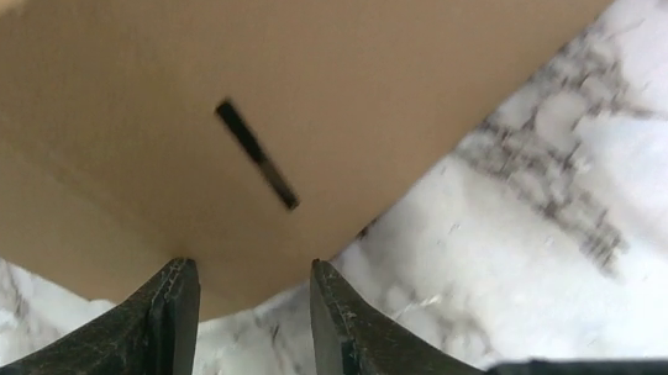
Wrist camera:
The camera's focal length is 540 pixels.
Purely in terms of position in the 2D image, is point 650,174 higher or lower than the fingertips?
higher
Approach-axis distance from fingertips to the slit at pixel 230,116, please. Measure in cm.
1
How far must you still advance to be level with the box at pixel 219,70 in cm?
1
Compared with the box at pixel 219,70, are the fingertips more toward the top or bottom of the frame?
bottom
